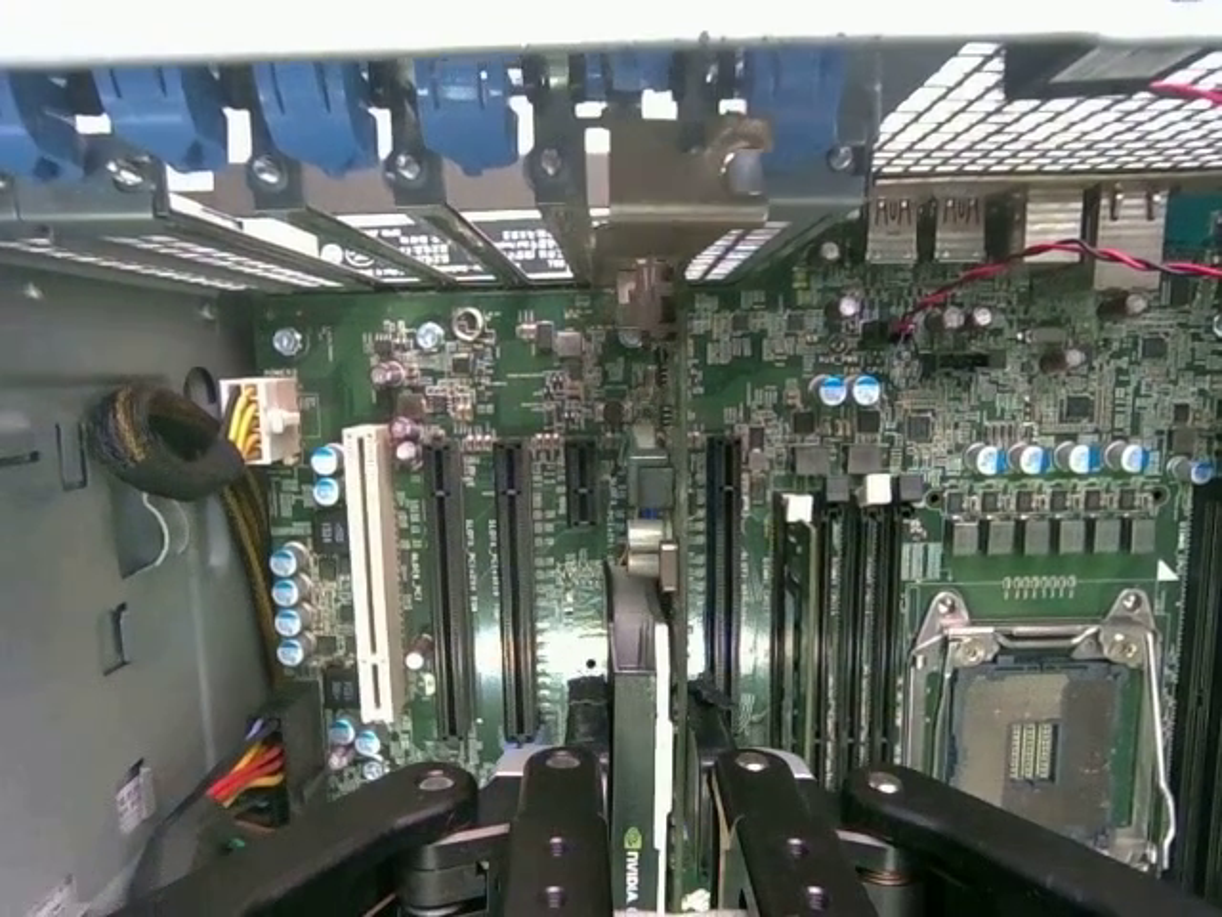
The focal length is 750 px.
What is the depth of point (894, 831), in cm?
9.1
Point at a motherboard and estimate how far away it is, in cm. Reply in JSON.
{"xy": [909, 543], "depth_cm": 22.2}
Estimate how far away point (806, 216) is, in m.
0.118
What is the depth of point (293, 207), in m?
0.110
